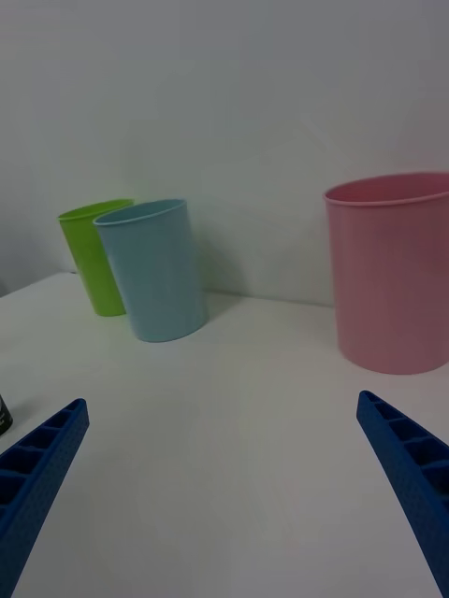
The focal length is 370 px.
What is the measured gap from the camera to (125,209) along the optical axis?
0.663 meters

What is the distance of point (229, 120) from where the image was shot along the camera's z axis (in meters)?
0.561

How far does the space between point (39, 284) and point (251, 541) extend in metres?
0.956

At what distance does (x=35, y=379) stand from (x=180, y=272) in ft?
0.971

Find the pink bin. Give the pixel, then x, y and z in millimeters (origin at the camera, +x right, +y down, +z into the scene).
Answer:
[393, 270], at (179, -33, 379)

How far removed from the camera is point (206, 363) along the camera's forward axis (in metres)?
0.553

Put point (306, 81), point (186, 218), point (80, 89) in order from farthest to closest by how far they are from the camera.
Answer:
point (80, 89) → point (186, 218) → point (306, 81)

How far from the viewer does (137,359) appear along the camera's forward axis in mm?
598

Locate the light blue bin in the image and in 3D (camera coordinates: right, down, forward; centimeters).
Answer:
(155, 270), at (-10.0, -4.8, 56.6)

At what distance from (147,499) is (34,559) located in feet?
0.368

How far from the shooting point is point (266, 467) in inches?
14.69

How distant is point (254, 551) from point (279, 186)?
1.564 feet

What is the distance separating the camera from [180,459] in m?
0.404

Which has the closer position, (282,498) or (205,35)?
(282,498)

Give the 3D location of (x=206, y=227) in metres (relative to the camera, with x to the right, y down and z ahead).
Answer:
(-0.027, -0.141, 0.698)

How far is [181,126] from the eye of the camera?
0.618m

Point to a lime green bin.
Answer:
(98, 255)

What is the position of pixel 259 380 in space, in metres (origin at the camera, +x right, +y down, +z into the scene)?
(0.052, 0.105, 0.492)

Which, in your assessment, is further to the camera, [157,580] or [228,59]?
[228,59]

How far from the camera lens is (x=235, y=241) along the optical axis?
675 millimetres
